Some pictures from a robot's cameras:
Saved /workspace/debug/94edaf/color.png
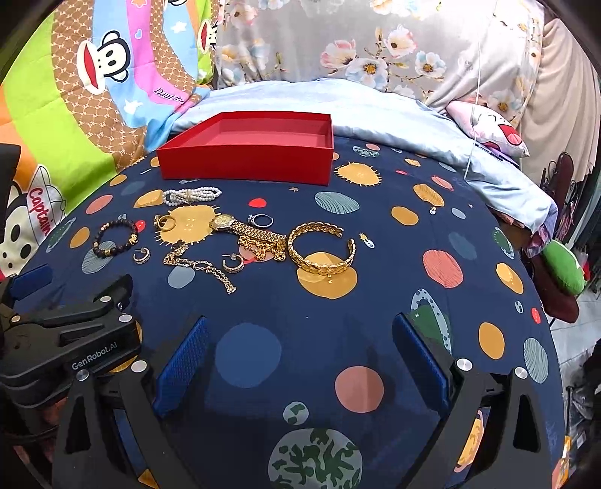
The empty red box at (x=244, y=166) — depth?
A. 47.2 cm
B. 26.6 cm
B
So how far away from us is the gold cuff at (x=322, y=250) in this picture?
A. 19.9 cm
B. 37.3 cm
A
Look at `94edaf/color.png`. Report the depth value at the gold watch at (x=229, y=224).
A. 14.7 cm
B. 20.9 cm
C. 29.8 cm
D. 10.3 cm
B
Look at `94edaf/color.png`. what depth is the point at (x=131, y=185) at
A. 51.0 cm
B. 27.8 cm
B
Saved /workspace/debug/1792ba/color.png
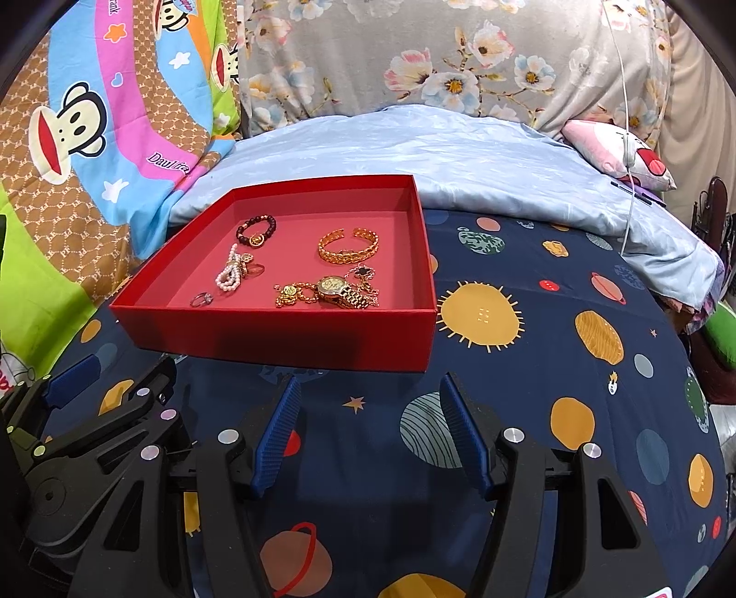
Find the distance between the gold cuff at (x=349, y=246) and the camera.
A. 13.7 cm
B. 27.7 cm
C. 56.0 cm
B
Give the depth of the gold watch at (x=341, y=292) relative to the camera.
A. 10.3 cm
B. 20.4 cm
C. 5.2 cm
B
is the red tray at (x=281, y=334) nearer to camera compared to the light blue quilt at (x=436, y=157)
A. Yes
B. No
A
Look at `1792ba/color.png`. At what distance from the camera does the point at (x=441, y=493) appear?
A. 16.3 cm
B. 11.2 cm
B
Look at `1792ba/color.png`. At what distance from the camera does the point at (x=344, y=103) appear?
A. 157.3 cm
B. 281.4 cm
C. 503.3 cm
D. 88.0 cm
D
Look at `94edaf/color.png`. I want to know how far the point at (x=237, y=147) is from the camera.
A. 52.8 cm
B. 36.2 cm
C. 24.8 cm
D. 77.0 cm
C
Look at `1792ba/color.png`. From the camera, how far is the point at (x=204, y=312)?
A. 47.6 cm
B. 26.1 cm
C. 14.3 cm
C
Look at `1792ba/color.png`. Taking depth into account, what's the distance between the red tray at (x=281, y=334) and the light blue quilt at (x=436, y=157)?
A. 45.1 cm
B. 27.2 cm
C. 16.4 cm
A
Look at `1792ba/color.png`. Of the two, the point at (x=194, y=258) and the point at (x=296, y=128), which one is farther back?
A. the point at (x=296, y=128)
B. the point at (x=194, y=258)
A
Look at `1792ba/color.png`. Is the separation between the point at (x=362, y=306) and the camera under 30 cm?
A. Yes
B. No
A
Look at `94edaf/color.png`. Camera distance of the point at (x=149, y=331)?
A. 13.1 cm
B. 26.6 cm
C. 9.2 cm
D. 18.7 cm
A
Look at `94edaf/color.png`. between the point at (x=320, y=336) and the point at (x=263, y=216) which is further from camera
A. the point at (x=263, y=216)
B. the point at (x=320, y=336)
A
